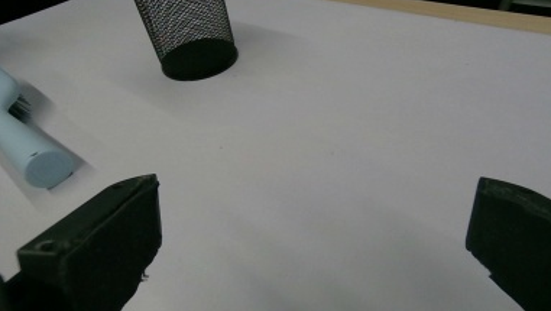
The vector from the cup at (185,26) to pixel (418,133) has a length of 221 millimetres.
The vector from pixel (457,288) to pixel (342,136) has a length of 120 millimetres.
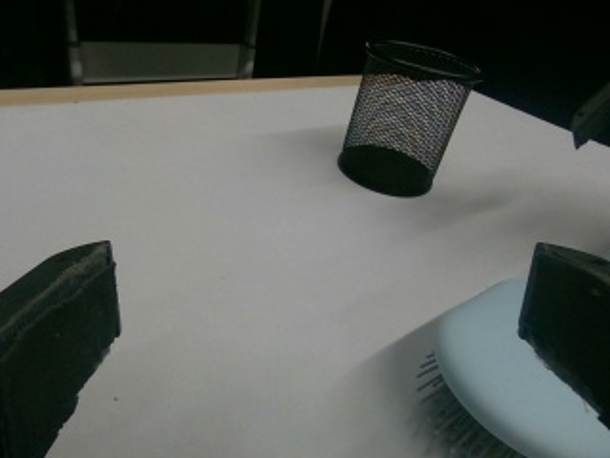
The vector from pixel (176,121) to pixel (511,161) has a length of 354 millimetres.
The vector from pixel (235,191) to pixel (288,245) has a length of 65 millimetres.
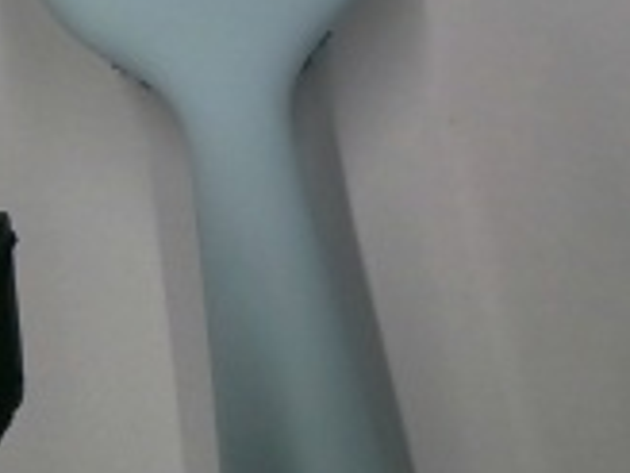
The vector from pixel (532,98) to pixel (86,413) has a length of 118 millimetres.
The vector from pixel (474,171) to pixel (297,1) has a length of 56 millimetres.
